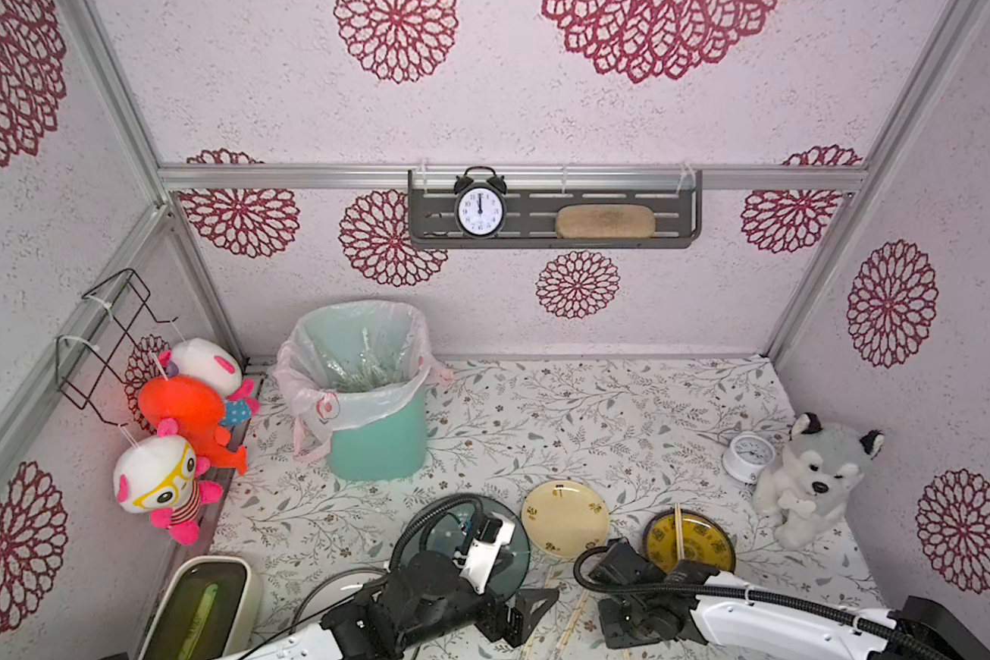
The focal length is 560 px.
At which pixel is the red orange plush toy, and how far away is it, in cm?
(177, 397), 90.8 cm
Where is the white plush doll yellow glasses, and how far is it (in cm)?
(160, 476), 80.5 cm
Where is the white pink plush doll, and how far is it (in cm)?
(242, 403), 106.4 cm
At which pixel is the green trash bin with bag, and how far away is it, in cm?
(352, 384), 101.5 cm
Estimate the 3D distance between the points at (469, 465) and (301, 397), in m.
0.360
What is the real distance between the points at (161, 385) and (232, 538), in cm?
28.1
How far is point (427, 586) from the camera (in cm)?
57.9
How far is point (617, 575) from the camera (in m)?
0.695
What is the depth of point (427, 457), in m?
1.077
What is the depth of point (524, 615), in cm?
65.7
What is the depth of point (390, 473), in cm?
105.7
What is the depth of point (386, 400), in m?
0.834
